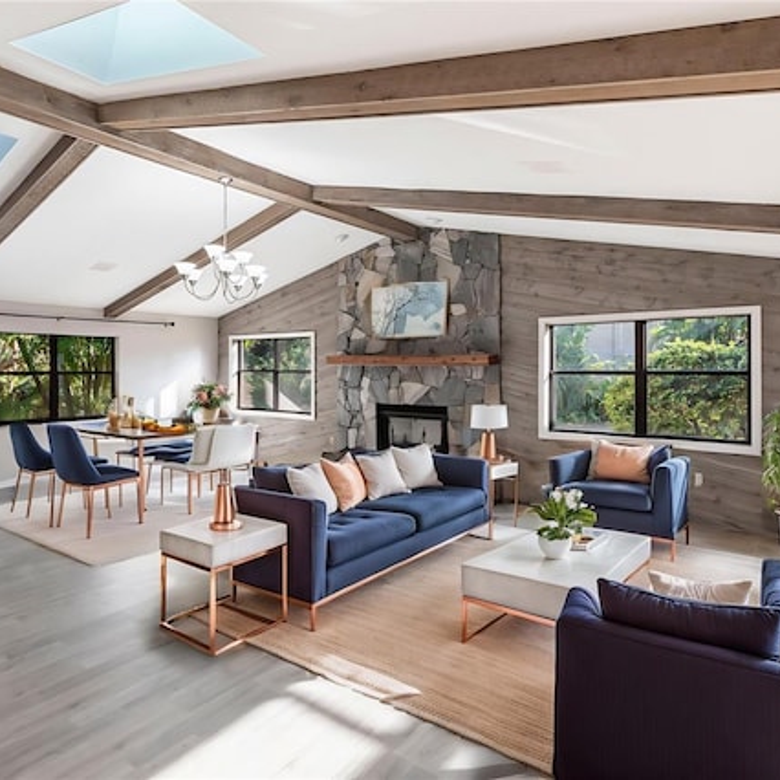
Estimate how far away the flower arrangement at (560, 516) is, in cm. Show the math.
Edges: (534, 513), (596, 513)
Actual size: about 34.8 cm
Size in pixels = 596 - 534 = 62 px
Focal length: about 630 px
Depth = focal length * actual size / size in pixels = 630 * 34.8 / 62 = 353.6 cm
